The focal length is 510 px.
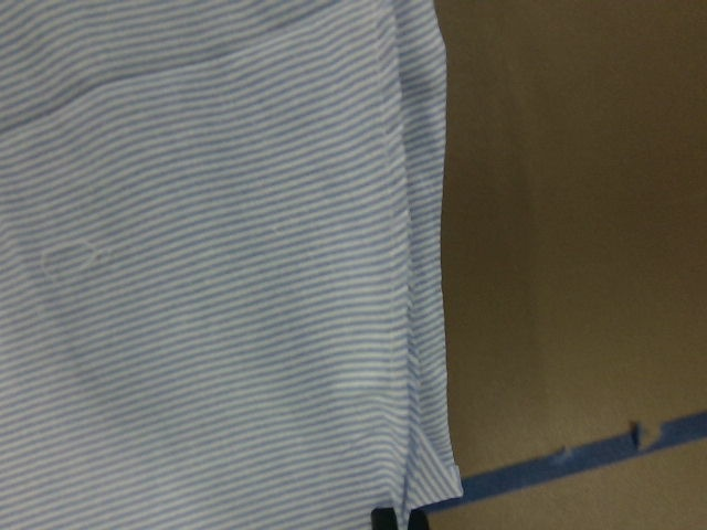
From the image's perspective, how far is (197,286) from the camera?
15.9 centimetres

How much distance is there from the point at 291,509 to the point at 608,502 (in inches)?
4.45

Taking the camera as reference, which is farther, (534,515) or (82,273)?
(534,515)

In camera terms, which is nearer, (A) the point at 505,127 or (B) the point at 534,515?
(A) the point at 505,127

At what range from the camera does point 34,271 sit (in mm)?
159

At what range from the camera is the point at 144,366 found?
16.0 centimetres

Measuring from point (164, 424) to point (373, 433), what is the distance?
6.6 centimetres

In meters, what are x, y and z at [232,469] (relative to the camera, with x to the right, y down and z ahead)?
(-0.039, 0.066, 0.162)

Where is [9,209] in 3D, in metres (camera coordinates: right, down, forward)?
(-0.107, -0.017, 0.158)

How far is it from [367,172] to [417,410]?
2.98 inches

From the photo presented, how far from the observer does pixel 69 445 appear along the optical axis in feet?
0.530

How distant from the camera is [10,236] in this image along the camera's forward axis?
15.8 cm

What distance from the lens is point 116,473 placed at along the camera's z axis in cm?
16.2

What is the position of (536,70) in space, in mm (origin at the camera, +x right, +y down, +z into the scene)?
(57, -60, 159)

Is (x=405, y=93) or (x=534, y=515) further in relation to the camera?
(x=534, y=515)

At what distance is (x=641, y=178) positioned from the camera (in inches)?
6.59

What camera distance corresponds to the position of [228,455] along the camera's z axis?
16.2 centimetres

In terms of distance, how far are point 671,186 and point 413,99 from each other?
90 millimetres

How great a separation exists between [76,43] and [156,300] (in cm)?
8.1

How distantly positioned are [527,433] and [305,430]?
0.078 m

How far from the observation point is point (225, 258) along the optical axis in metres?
0.159
